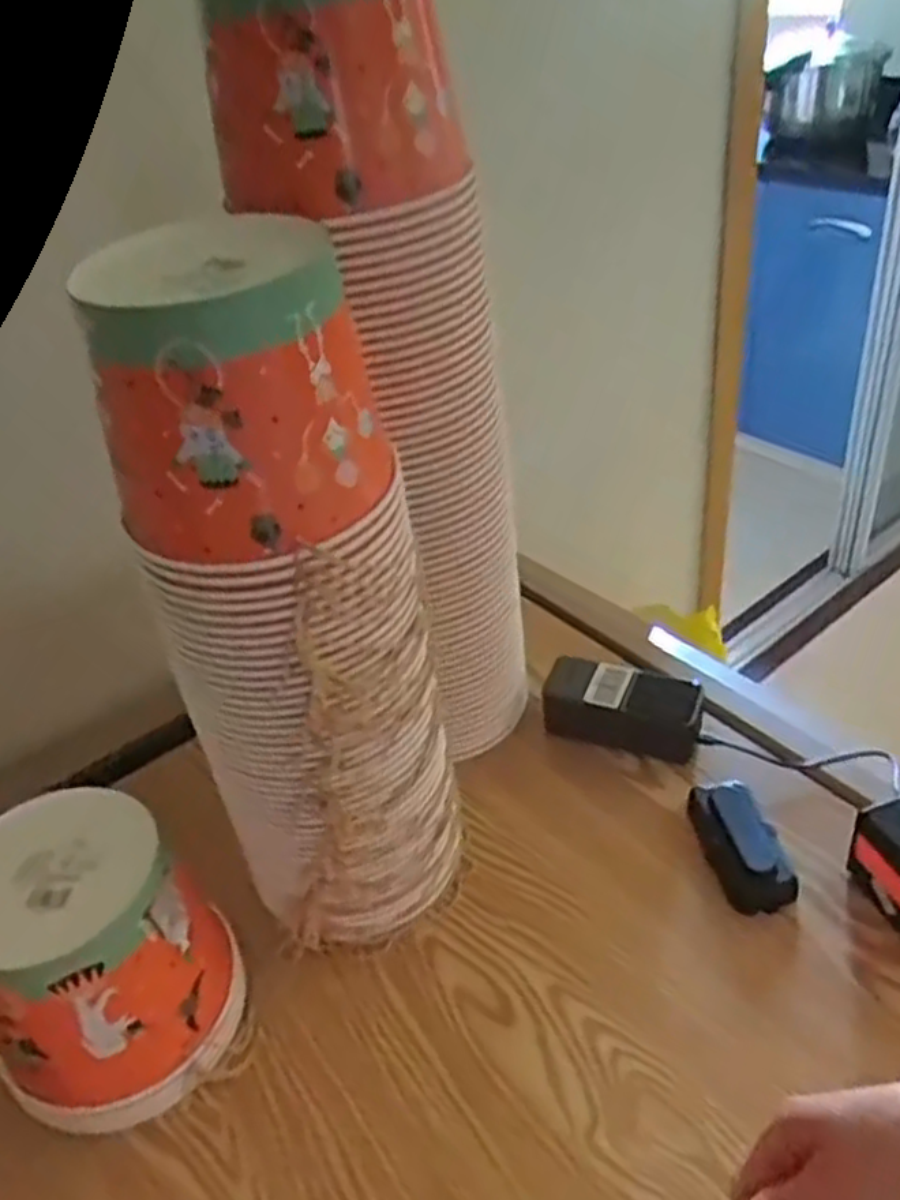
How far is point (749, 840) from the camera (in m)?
0.688
